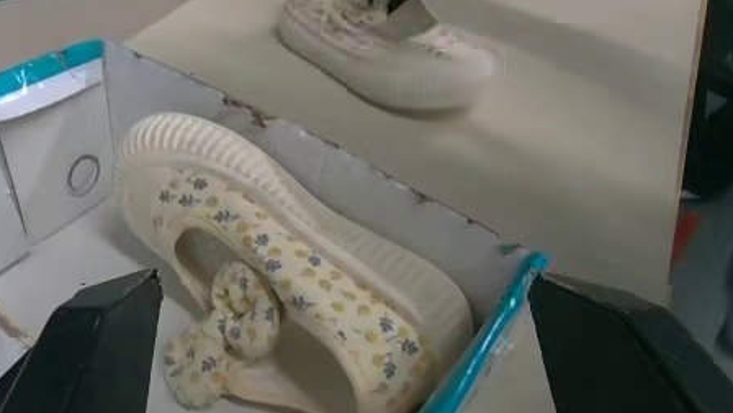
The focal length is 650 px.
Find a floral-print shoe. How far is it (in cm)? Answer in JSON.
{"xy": [332, 325], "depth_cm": 22.2}
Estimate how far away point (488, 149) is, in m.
0.407
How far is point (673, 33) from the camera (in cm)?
55.2
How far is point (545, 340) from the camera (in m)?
0.097
